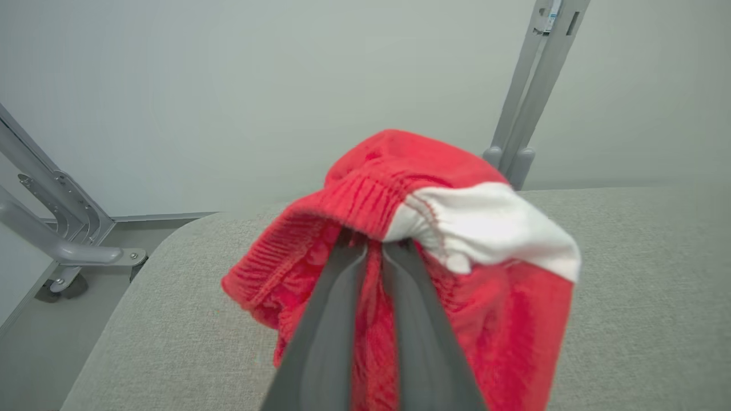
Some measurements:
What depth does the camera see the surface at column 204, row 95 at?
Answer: That's 20.1 in.
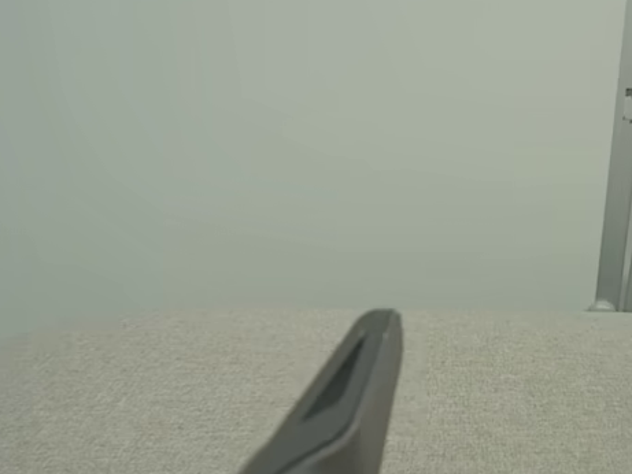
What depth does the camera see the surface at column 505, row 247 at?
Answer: That's 31.1 in.
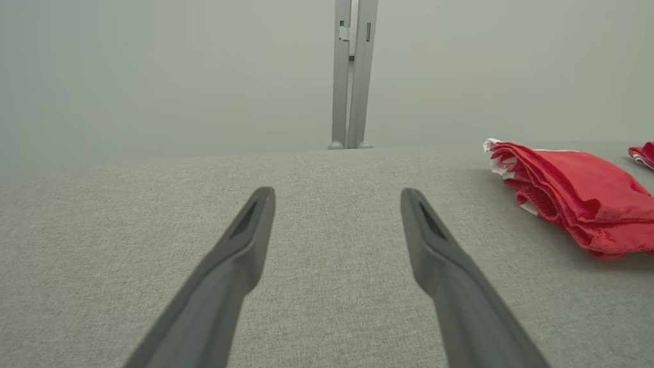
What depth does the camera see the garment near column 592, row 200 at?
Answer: That's 9.2 in.
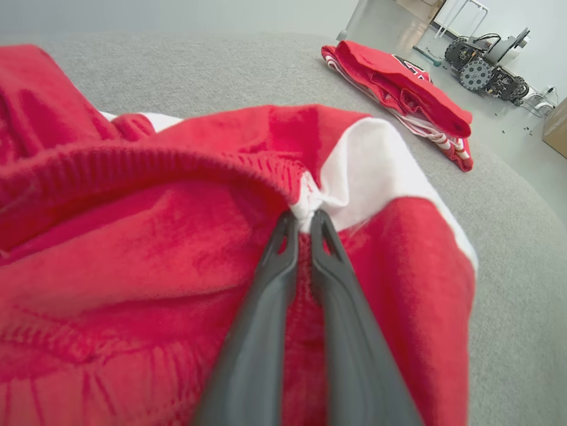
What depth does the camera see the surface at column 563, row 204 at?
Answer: That's 53.9 in.
